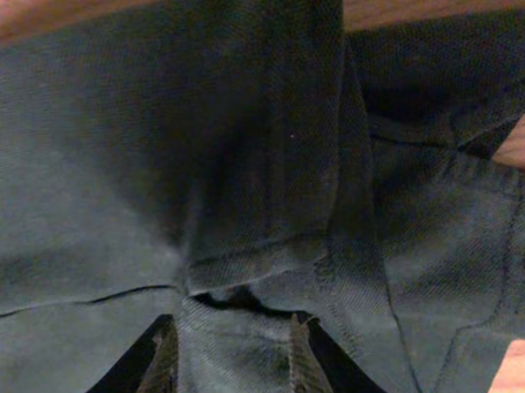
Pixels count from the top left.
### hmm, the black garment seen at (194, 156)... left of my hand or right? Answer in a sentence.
To line up with the black garment seen at (194, 156), the gripper must shift left.

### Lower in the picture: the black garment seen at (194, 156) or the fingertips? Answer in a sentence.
The fingertips are lower in the picture.

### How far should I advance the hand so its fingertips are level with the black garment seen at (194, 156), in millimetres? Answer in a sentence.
Looking down the gripper's axis, the fingertips are behind the black garment seen at (194, 156) by 52 mm.

